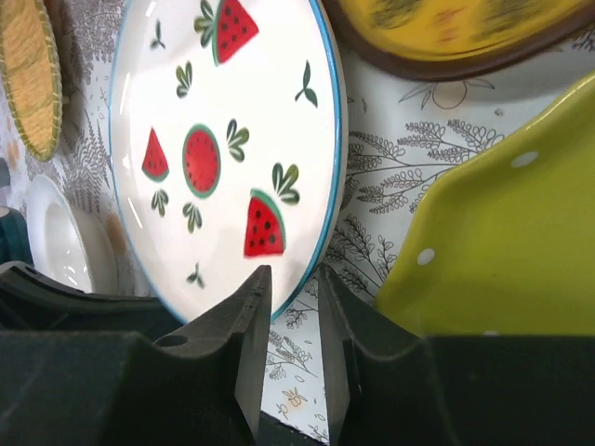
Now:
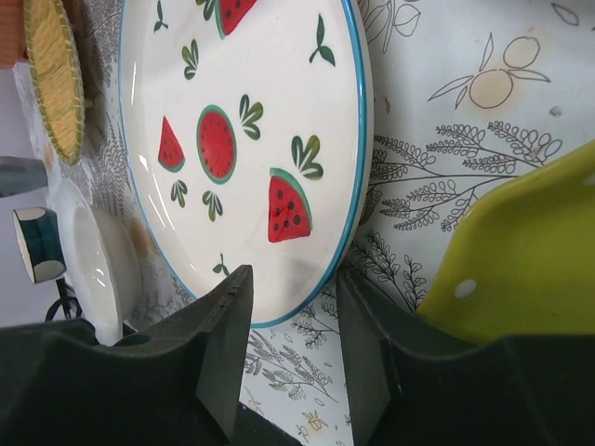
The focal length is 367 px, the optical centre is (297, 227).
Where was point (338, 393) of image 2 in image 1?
[317, 368]
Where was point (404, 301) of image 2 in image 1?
[378, 276]
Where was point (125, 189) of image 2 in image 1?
[103, 185]
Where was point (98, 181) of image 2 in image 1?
[71, 179]
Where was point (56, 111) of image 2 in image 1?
[27, 107]
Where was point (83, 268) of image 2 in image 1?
[53, 266]
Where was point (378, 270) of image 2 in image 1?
[355, 251]
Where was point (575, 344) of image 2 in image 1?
on the gripper
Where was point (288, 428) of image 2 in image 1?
[268, 408]
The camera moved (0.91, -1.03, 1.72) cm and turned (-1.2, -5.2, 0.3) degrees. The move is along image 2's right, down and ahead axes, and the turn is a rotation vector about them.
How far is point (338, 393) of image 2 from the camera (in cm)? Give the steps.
Match in image 1: (317, 368)
Lens distortion: small
With the camera's turn undone = (317, 368) rotated by (1.2, 5.2, -0.3) degrees = (351, 360)
Disparity in y = 360 - 393 = -33 px
Pixels from centre = 360 - 227 = 133 px
Depth = (focal length * move down - pixels from centre * move ahead) / disparity = (367 * (-1.03) - 133 * 1.72) / (-33) = (-378.01 - 228.76) / (-33) = -606.77 / (-33) = 18.4 cm
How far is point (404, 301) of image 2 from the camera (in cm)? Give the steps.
Match in image 1: (378, 276)
Lens distortion: small
With the camera's turn undone = (378, 276) rotated by (1.2, 5.2, -0.3) degrees = (414, 269)
Disparity in y = 269 - 301 = -32 px
Pixels from centre = 269 - 227 = 42 px
Depth = (focal length * move down - pixels from centre * move ahead) / disparity = (367 * (-1.03) - 42 * 1.72) / (-32) = (-378.01 - 72.24) / (-32) = -450.25 / (-32) = 14.1 cm
